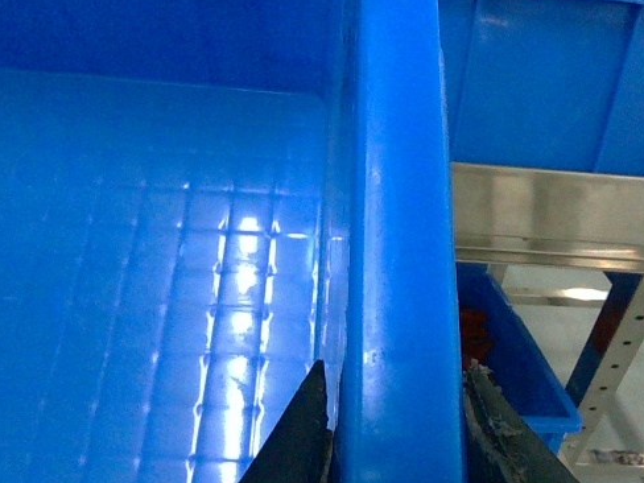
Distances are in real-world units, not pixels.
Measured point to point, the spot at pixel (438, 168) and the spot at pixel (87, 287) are 7.9 in apart.
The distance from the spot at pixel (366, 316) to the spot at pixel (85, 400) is 7.3 in.
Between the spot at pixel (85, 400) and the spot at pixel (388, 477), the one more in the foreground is the spot at pixel (388, 477).
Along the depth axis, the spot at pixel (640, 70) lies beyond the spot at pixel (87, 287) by 7.9 in.
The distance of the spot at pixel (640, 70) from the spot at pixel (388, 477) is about 19.3 in.
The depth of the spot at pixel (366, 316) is 3.1 in.
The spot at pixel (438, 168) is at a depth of 3.5 in.
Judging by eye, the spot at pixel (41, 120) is 11.0 in from the camera.
